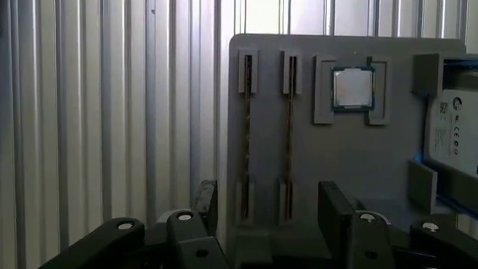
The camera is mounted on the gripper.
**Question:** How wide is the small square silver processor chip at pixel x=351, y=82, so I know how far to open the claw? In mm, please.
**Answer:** 33 mm

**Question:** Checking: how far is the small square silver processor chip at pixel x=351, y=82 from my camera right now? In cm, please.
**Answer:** 27.7 cm

